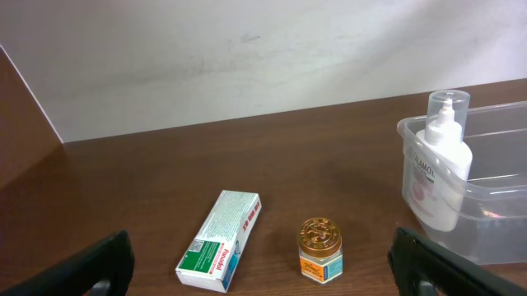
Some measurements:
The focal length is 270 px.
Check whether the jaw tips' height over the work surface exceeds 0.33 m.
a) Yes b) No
b
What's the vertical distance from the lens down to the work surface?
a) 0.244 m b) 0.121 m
a
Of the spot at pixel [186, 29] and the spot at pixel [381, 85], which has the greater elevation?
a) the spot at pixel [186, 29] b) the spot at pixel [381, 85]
a
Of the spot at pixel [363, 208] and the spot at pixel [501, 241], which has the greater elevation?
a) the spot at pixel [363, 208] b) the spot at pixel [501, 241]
b
